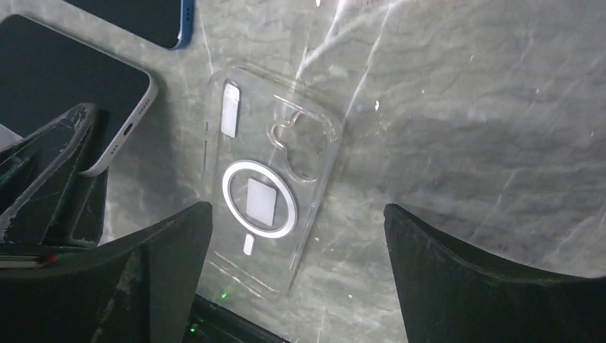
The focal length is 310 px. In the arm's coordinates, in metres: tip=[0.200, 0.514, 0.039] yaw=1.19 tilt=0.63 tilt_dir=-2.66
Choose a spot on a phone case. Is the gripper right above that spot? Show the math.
Phone case: pixel (279, 131)
Going straight down, the gripper lands at: (320, 186)
Gap right in the image ≈ -0.025 m
Gap up in the image ≈ 0.027 m
Image right, in the arm's axes = (cos(yaw), sin(yaw)) = (cos(1.19), sin(1.19)) = (0.372, 0.928)
Image up, in the arm's axes = (-sin(yaw), cos(yaw)) = (-0.928, 0.372)
Move = gap right × image right + gap up × image up = -0.025 × (0.372, 0.928) + 0.027 × (-0.928, 0.372) = (-0.034, -0.013) m
Target = tip + move = (0.200, 0.514) + (-0.034, -0.013) = (0.166, 0.501) m
Length of the move = √((-0.034)² + (-0.013)²) = 0.036 m
Lined up (within 0.02 m)? 0.036 ≥ 0.02, so no
